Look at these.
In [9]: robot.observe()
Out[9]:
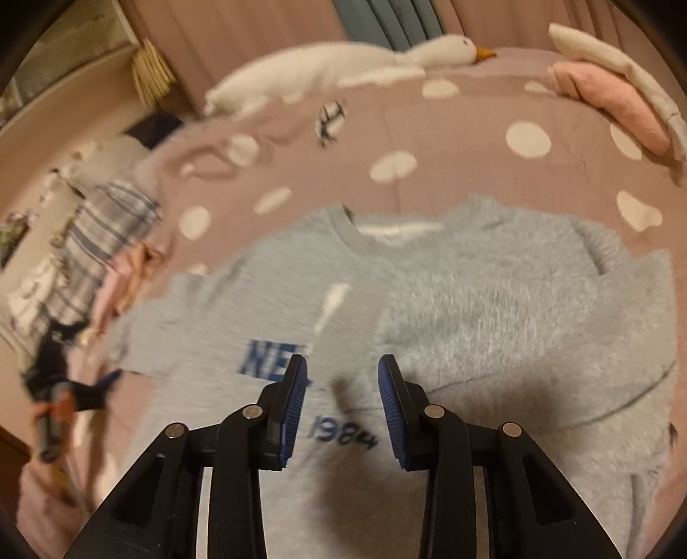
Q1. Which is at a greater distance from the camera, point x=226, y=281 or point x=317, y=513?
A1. point x=226, y=281

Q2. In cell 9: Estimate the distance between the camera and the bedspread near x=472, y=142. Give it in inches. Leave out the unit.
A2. 10.4

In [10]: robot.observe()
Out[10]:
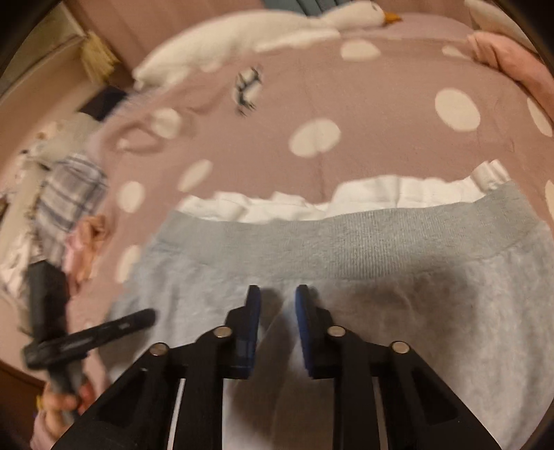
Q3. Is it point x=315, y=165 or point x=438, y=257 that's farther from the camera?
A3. point x=315, y=165

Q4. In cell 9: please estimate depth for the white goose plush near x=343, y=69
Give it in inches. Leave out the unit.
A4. 17.2

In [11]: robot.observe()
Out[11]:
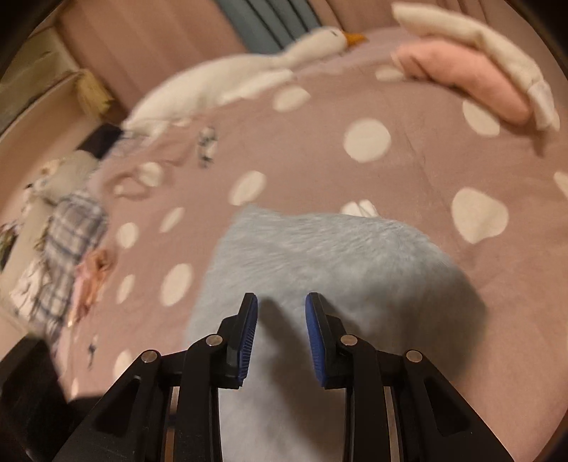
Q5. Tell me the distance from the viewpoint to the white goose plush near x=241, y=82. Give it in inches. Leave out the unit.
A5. 19.0

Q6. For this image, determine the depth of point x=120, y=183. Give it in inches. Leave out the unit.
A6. 21.1

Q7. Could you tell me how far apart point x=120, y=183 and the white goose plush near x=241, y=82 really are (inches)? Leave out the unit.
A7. 18.9

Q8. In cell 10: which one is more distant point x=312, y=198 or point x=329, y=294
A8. point x=312, y=198

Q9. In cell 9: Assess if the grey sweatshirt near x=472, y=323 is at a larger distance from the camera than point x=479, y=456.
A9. Yes

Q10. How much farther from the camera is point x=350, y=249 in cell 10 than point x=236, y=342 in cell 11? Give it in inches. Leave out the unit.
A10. 1.8

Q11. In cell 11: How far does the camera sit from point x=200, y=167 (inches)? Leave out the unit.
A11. 17.8

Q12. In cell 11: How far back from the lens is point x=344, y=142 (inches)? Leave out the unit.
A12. 11.0

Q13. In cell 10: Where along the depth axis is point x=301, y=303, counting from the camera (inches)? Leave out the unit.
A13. 4.1

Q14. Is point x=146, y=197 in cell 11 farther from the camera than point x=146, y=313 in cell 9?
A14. Yes

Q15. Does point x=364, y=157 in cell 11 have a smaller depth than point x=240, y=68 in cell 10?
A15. Yes

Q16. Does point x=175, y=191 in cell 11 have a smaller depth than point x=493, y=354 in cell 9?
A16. No

